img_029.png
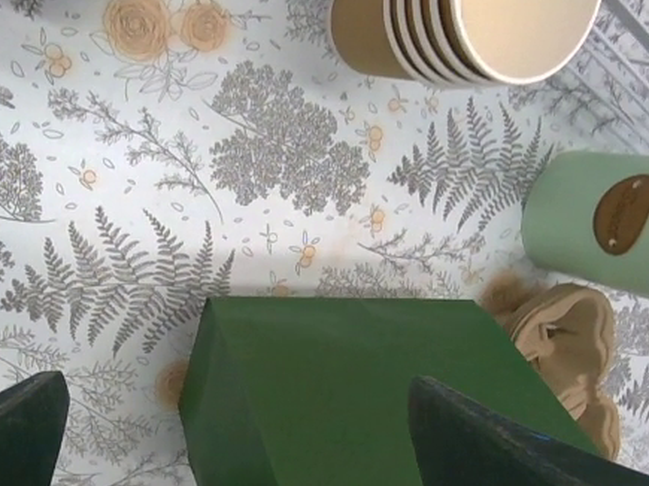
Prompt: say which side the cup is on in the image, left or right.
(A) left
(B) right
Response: B

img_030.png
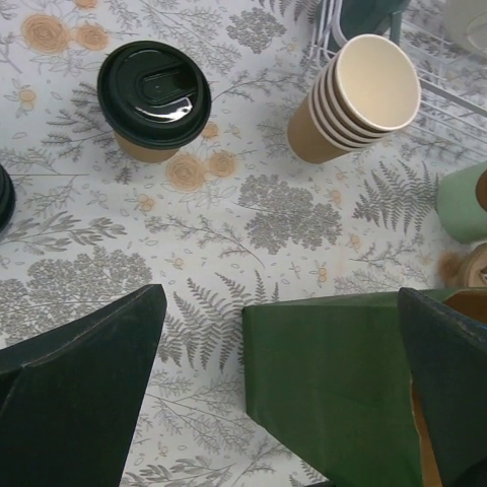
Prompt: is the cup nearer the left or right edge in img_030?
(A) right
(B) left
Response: B

